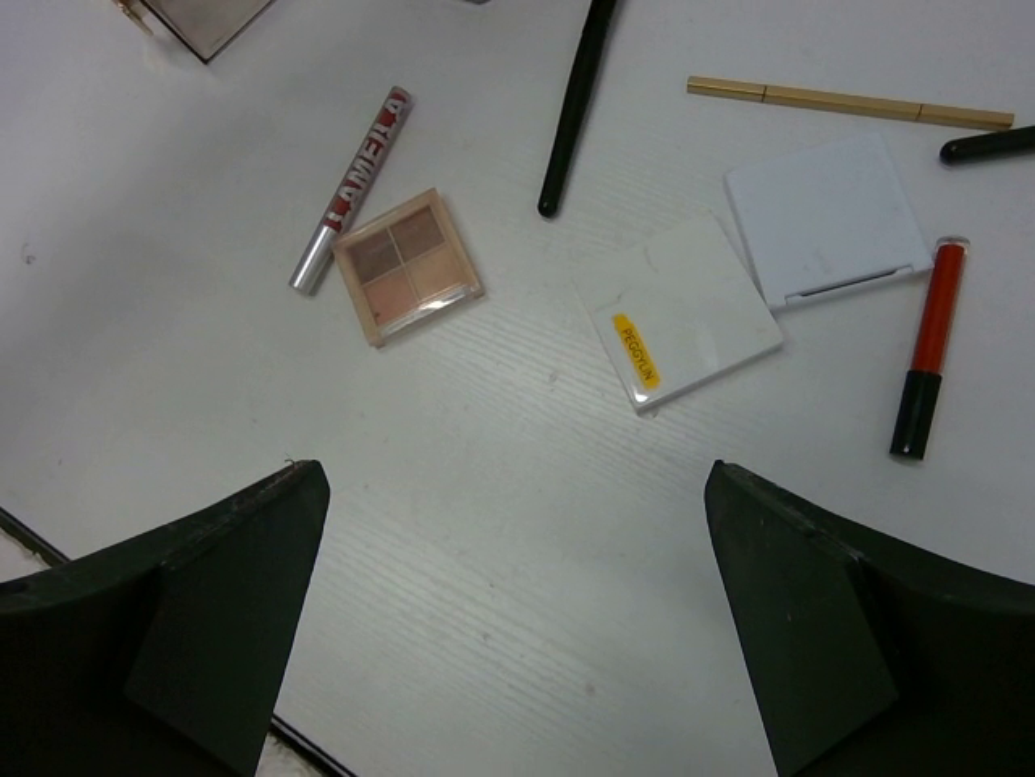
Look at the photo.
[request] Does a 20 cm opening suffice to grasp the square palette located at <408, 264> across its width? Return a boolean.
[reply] true
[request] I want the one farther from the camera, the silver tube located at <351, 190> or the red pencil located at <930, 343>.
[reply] the silver tube
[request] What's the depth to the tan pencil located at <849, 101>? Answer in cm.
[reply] about 31.4 cm
